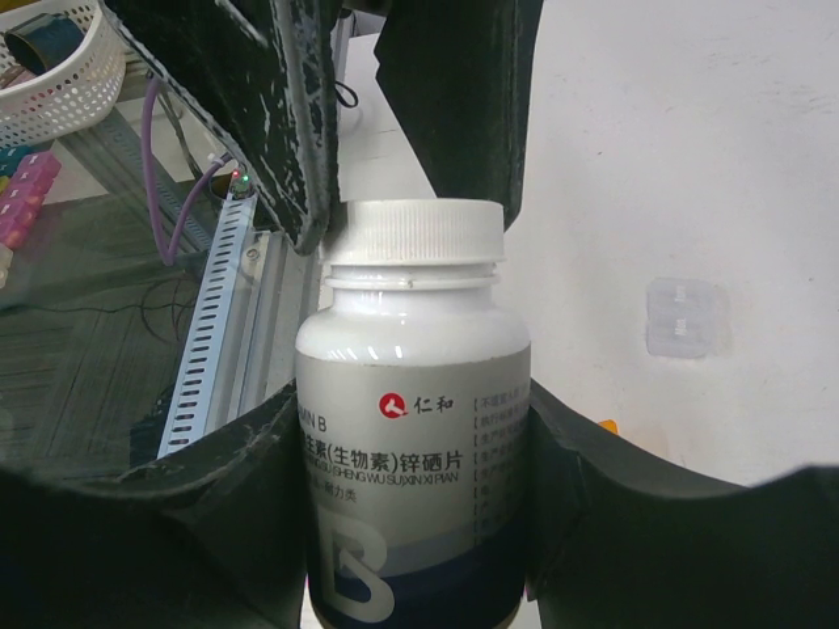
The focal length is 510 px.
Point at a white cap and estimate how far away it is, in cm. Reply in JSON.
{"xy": [424, 232], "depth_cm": 9.4}
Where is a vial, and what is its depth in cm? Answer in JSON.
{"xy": [414, 366], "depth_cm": 9.1}
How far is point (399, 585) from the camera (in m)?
0.09
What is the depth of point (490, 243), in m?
0.10
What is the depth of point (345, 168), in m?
0.55
